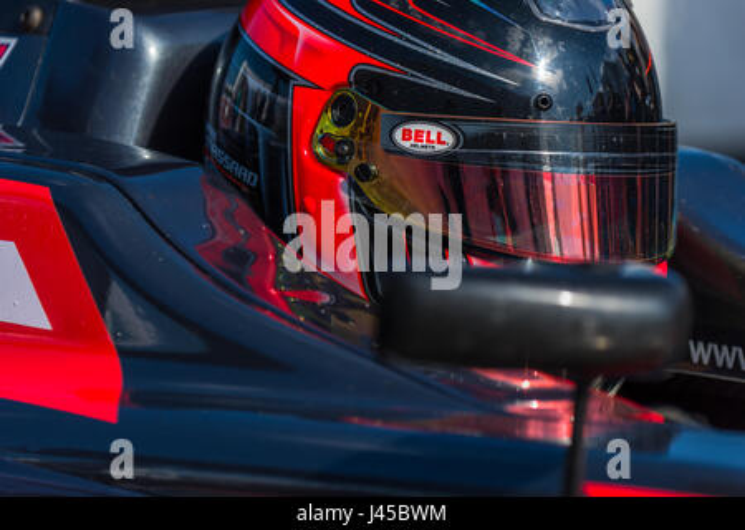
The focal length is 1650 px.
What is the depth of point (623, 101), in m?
1.255
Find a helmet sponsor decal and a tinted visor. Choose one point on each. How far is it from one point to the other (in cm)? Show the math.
Helmet sponsor decal: at (424, 138), depth: about 122.7 cm
Tinted visor: at (519, 181), depth: about 121.3 cm
Offset in the image plane: about 7.6 cm
Depth offset = 122.7 - 121.3 = 1.4 cm
Straight-line distance = sqrt(offset in the image plane^2 + depth offset^2) = sqrt(7.6^2 + 1.4^2) = 7.7 cm
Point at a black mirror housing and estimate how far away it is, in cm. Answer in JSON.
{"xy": [542, 320], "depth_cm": 83.0}
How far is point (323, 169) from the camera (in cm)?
126.1
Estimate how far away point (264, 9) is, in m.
1.330
